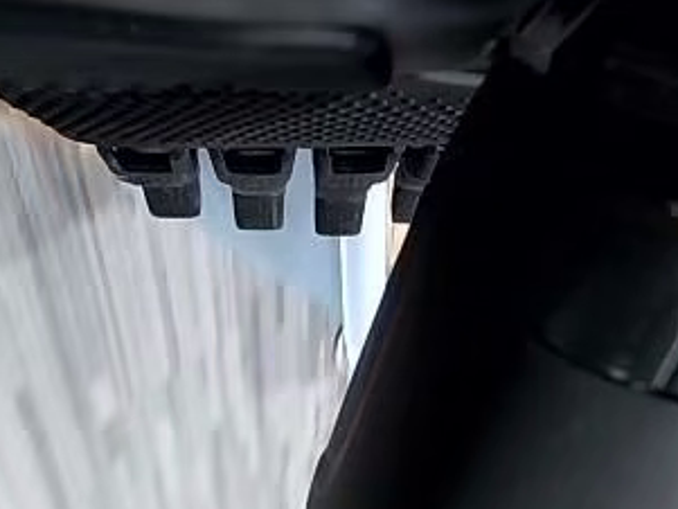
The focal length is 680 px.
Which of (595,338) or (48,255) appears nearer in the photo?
(595,338)

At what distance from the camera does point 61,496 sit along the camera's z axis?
3.226 ft

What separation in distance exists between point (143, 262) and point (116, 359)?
152mm

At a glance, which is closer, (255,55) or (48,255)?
(255,55)

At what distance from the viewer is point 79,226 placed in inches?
33.43

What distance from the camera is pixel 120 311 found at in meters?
0.951

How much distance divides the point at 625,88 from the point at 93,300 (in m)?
0.930

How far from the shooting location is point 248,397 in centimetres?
130.8

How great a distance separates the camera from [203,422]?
47.65 inches

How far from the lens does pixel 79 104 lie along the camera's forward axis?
0.293 feet

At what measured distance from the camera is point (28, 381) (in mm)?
867

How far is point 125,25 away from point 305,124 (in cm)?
4.5

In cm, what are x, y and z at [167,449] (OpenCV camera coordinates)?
(-29.5, 34.1, 115.3)

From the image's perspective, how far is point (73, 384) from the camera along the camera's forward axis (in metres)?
0.927

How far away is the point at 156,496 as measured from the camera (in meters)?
1.174

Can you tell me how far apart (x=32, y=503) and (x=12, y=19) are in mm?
1050

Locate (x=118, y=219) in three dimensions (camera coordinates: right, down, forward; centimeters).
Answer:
(-29.3, -4.3, 89.5)

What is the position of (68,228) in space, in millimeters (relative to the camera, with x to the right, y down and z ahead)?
(-335, -29, 834)

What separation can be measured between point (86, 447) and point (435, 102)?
1.030 metres

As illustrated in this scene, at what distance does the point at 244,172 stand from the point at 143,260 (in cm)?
84.9
